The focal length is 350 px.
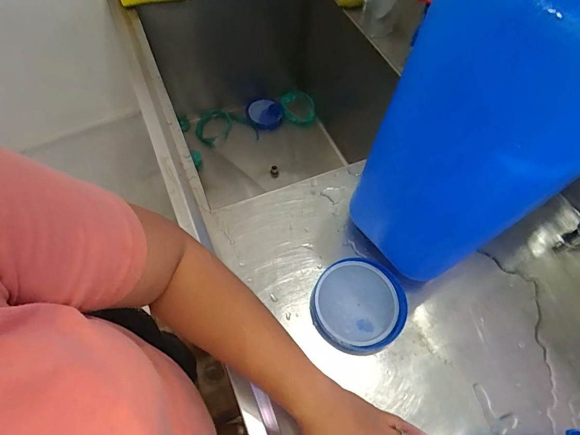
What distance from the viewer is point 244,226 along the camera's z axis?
540 mm

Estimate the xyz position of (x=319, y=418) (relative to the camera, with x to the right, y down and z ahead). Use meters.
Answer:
(0.028, 0.190, 0.335)

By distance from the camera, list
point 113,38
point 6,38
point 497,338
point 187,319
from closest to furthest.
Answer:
point 187,319 → point 497,338 → point 113,38 → point 6,38

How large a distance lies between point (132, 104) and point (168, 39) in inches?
9.12

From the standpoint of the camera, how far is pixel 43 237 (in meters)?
0.204

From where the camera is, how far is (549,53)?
217 mm

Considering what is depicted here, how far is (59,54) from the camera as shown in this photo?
988 millimetres

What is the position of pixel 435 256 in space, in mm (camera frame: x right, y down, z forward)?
(181, 49, 442)

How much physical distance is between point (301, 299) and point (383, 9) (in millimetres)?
670

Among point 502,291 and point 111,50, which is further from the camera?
point 111,50

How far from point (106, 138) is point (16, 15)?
0.385m

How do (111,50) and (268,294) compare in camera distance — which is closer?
(268,294)

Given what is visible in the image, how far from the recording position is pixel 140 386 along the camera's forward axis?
0.209 m

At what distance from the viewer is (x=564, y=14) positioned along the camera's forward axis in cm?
20.4

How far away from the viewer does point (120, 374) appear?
0.201 m

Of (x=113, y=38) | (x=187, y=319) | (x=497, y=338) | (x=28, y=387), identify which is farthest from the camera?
(x=113, y=38)

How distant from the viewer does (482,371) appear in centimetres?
45.0

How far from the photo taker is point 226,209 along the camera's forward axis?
55.1cm

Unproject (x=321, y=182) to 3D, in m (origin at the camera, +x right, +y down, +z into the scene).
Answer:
(0.052, -0.059, 0.591)

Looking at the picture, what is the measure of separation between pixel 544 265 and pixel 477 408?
0.245 metres

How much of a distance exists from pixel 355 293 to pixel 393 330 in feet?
0.219

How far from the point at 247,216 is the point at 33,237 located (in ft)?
1.179
